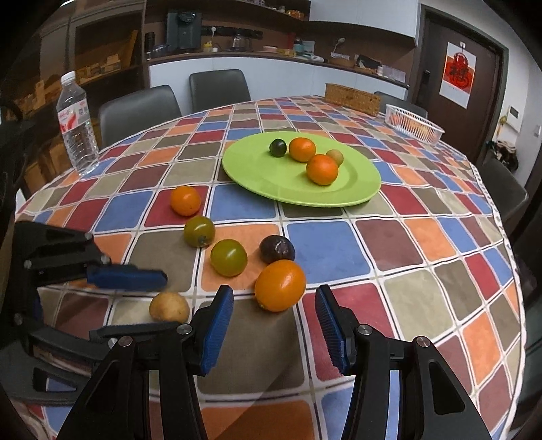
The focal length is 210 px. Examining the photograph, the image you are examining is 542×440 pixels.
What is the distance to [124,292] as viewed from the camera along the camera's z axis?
0.444 feet

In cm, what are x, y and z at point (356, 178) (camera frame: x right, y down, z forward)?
(11.1, -7.4, 26.0)

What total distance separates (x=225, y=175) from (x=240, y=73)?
3.691ft

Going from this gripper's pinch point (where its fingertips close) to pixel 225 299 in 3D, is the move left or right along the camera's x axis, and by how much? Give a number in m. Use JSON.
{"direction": "left", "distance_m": 0.026}

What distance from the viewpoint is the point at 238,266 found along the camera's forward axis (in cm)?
14.9

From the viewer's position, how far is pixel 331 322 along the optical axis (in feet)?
0.289

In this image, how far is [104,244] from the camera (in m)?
0.166

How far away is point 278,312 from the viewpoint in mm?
140

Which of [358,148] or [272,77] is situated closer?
[358,148]

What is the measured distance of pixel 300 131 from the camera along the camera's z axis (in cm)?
41.6

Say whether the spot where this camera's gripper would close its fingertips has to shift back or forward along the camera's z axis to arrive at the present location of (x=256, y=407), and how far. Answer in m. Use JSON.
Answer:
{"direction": "back", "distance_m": 0.037}

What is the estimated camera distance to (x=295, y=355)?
118 millimetres

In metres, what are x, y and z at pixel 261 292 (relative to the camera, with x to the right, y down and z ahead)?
(-0.009, 0.038, 0.130)

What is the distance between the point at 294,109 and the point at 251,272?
62.6cm

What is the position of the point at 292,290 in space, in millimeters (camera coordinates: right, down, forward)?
(11, 36, 128)

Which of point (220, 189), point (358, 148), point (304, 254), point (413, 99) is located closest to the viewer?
point (304, 254)

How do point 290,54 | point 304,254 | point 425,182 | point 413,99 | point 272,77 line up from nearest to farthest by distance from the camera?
point 304,254 → point 425,182 → point 272,77 → point 413,99 → point 290,54

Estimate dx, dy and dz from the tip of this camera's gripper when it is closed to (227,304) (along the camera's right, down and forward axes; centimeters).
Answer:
(-2.6, 0.1, -2.4)

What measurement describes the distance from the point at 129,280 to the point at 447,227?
0.364m

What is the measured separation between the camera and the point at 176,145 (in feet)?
1.115

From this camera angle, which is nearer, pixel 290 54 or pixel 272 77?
pixel 272 77

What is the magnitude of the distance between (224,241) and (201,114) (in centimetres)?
53.6

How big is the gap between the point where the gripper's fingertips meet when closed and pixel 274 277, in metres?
0.008

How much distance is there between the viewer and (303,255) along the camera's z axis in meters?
0.177

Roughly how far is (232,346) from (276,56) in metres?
1.708

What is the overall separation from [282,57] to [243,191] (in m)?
1.608

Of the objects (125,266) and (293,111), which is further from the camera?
(293,111)
